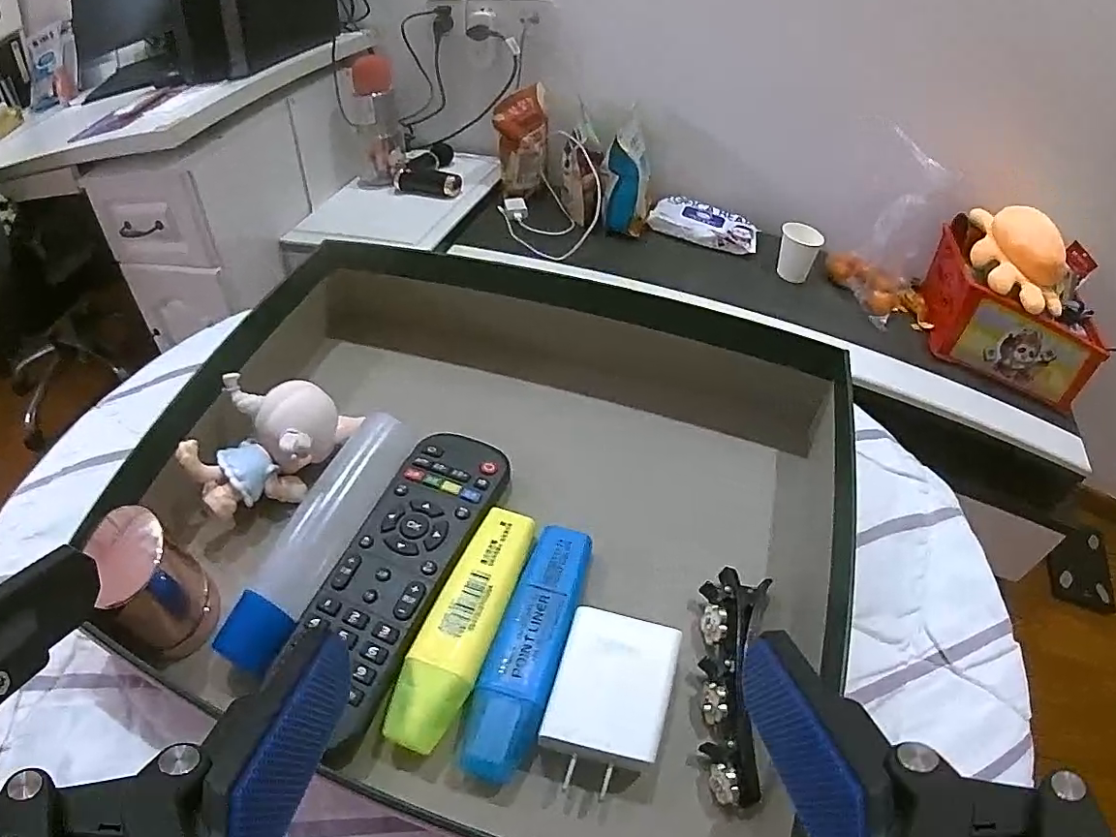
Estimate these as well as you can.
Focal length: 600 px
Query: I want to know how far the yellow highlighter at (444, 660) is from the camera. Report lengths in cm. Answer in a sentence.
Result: Its depth is about 20.1cm.
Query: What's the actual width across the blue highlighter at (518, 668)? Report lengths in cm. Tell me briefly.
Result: 2.5cm wide.
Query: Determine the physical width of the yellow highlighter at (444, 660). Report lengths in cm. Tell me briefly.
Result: Just about 2.5cm.
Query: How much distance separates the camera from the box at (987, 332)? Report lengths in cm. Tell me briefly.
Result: 75.0cm from the camera.
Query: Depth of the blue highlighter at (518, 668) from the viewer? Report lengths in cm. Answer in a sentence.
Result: I'd say 20.2cm.
